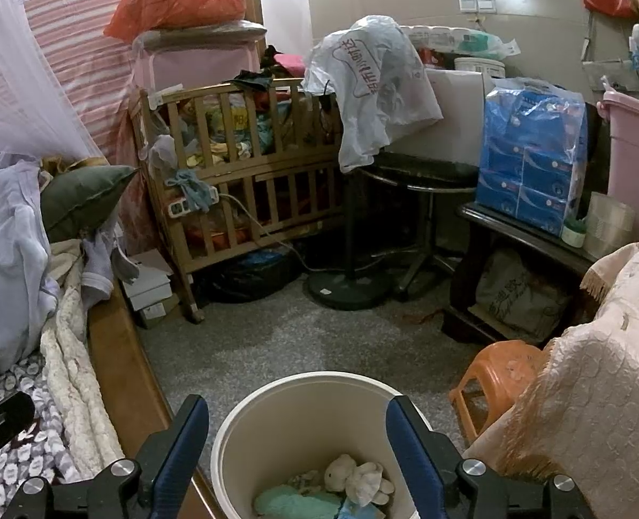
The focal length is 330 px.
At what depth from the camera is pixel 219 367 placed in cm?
95.3

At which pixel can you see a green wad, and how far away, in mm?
[295, 505], 387 mm

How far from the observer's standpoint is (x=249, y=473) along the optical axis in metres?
0.384

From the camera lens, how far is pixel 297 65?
1.275 meters

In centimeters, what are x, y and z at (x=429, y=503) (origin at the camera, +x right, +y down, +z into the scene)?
(3.1, 6.2, 6.6)

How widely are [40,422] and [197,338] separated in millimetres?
816

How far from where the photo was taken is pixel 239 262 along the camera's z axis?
1220 mm

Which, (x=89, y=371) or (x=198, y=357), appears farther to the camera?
(x=198, y=357)

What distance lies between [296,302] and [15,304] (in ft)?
3.291

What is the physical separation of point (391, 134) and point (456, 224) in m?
0.477

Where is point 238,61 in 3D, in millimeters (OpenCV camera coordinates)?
(-310, -854, 1186)

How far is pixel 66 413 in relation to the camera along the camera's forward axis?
0.239 meters

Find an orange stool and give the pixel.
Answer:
(499, 372)

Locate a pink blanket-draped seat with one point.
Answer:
[622,393]

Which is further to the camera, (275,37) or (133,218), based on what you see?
(275,37)

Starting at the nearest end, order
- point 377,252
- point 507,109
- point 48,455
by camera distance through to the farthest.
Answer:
point 48,455 → point 507,109 → point 377,252

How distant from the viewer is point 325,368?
942 millimetres

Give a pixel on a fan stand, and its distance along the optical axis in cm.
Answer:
(349, 286), 126.8 cm

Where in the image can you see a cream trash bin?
(236,452)

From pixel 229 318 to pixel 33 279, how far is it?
874 millimetres

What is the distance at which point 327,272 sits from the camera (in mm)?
1364

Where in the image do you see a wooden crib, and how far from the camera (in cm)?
(247,179), 112.1 cm

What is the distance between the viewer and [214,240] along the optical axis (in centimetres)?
114.6
